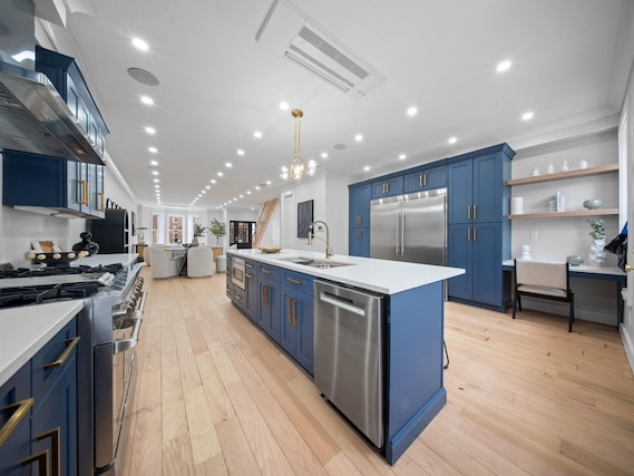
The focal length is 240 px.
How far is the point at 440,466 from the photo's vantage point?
3.82 feet

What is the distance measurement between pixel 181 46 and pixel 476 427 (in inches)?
138

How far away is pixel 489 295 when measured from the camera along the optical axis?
3383 mm

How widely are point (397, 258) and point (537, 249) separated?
217 cm

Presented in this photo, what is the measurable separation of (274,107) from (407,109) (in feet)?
5.38

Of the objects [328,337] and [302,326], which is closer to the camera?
[328,337]

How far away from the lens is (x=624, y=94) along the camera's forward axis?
7.44 ft

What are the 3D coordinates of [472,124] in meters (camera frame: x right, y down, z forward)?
(2.18, -1.57, 3.11)

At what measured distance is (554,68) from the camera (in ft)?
6.70

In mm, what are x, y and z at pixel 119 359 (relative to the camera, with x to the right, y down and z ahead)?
(-1024, 640, 1312)

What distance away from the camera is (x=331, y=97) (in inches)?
105

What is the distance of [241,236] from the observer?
573 inches

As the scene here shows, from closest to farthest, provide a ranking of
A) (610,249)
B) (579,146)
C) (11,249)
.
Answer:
(11,249) → (610,249) → (579,146)

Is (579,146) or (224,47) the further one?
(579,146)

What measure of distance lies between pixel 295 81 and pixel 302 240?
4632 mm

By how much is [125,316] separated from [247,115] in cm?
274

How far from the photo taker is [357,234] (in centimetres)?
577

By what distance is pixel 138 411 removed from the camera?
1.64 metres

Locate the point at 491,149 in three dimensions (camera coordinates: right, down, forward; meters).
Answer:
(2.67, -1.33, 3.39)

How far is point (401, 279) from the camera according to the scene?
1357 mm

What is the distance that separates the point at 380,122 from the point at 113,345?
3.45 meters

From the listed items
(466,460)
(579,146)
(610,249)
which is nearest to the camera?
(466,460)

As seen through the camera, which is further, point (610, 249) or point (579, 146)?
point (579, 146)
